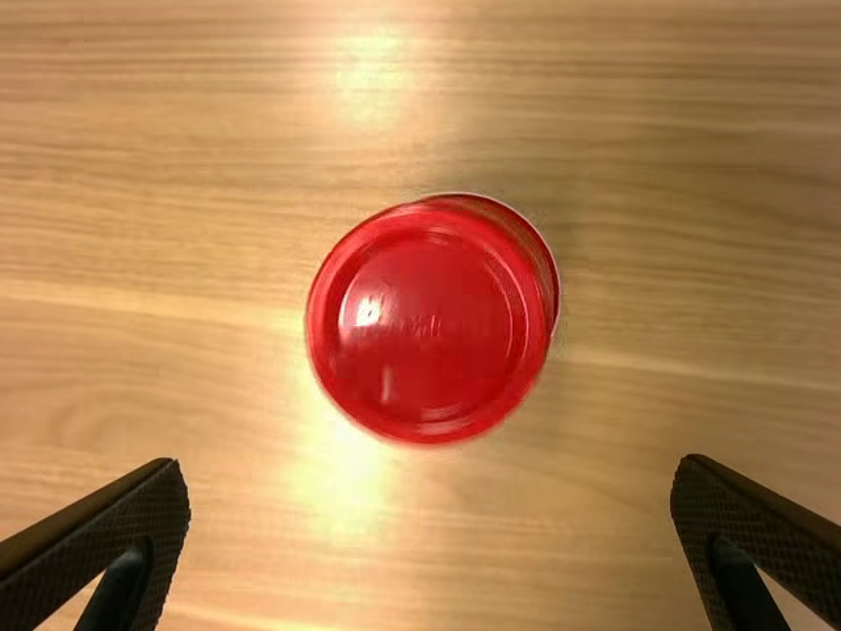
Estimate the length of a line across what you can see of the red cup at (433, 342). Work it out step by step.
Actual span ≈ 6.2 cm
Opposite edges: (433, 196), (433, 442)
Apparent span = 442 - 196 = 246 px
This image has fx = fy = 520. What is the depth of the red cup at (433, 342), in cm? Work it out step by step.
Distance = focal length × actual span / apparent span = 520 × 6.2 / 246 = 13.1 cm
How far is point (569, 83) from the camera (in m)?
0.222
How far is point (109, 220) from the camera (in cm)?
25.4
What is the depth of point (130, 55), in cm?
24.2
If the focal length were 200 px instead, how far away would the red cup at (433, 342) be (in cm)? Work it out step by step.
Distance = focal length × actual span / apparent span = 200 × 6.2 / 246 = 5.0 cm
